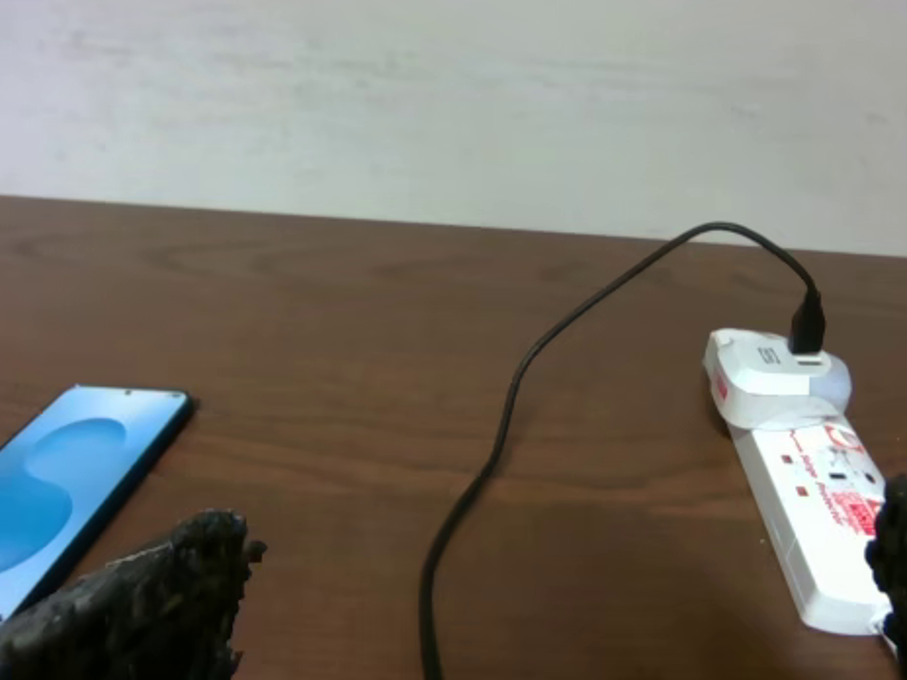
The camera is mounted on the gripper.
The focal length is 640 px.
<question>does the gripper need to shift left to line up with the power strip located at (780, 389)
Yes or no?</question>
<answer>No</answer>
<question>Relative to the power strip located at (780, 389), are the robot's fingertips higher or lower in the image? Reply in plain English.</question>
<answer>In the image, the robot's fingertips appear lower than the power strip located at (780, 389).</answer>
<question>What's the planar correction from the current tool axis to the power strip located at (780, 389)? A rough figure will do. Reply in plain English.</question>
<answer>To line the gripper up with the power strip located at (780, 389) in its own frame, it should move 13 cm right and 10 cm down.</answer>
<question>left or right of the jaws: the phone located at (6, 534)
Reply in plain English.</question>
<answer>To line up with the phone located at (6, 534), the gripper must shift left.</answer>
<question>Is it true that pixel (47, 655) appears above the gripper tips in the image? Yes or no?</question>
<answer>No.</answer>
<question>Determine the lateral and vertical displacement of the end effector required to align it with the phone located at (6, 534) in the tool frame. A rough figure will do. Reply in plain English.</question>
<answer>To line the gripper up with the phone located at (6, 534) in its own frame, it should move 23 cm left and 12 cm down.</answer>
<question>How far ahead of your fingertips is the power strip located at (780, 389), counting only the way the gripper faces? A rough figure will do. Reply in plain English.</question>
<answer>Along the tool axis, the power strip located at (780, 389) sits beyond the tool tip by 23 cm.</answer>
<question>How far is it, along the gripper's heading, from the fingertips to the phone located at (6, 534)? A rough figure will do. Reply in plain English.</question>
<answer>The fingertips would draw level with the phone located at (6, 534) after a forward move of 14 cm.</answer>
